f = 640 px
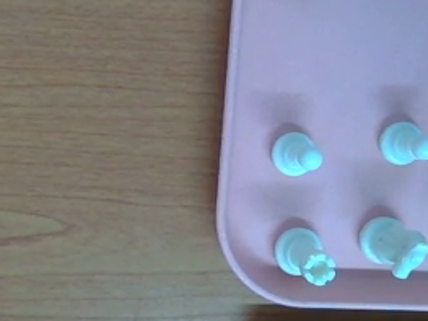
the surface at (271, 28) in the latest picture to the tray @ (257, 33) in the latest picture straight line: 0.5 cm.
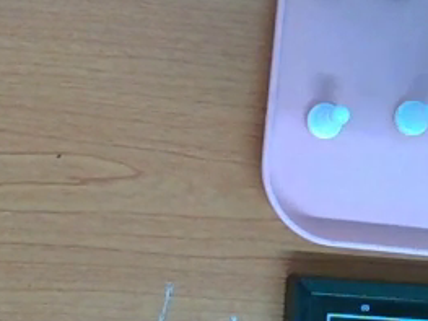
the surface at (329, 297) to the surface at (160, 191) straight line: 8.6 cm.
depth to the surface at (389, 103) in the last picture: 30.1 cm.
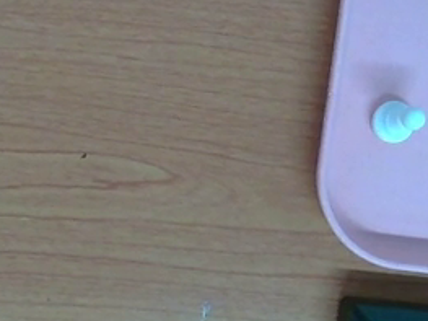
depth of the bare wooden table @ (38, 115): 24.2 cm.
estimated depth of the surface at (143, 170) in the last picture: 24.7 cm.
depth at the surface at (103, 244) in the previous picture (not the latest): 27.7 cm.
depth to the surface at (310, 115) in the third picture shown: 25.4 cm.
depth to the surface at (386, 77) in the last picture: 25.4 cm.
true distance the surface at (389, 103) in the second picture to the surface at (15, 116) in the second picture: 16.9 cm.
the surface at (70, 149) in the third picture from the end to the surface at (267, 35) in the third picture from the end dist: 8.2 cm.
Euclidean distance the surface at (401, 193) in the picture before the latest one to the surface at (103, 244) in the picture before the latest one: 13.7 cm.
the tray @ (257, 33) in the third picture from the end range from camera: 23.2 cm.
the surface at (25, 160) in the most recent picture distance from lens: 24.1 cm.
